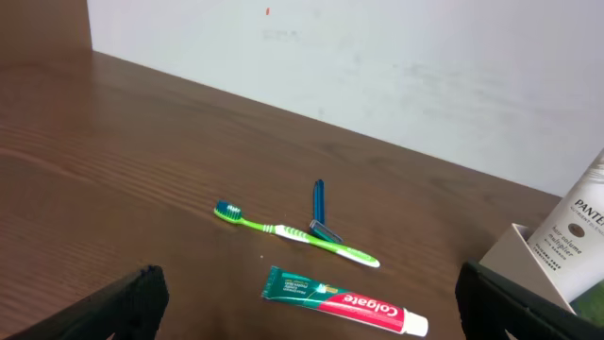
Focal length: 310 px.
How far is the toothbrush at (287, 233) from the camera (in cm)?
33.0
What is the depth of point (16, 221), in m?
0.267
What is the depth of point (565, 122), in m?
0.534
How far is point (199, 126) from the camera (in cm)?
48.5
